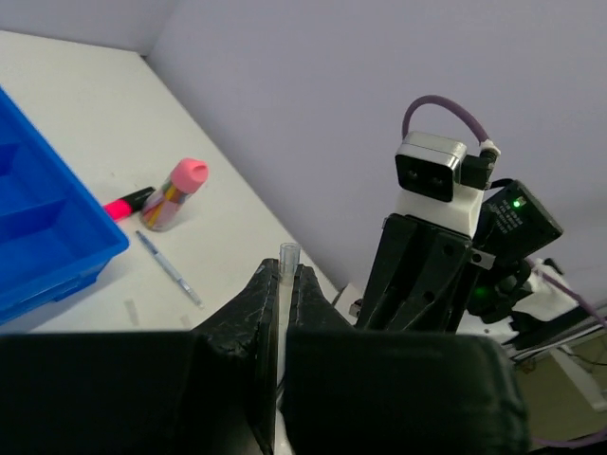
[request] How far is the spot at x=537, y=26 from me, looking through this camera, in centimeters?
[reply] 57.3
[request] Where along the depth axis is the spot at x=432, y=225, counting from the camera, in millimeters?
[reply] 261
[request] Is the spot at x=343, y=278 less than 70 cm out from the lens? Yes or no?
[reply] No.
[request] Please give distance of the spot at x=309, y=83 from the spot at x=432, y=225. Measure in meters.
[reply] 0.564
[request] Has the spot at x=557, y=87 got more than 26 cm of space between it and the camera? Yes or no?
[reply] Yes.
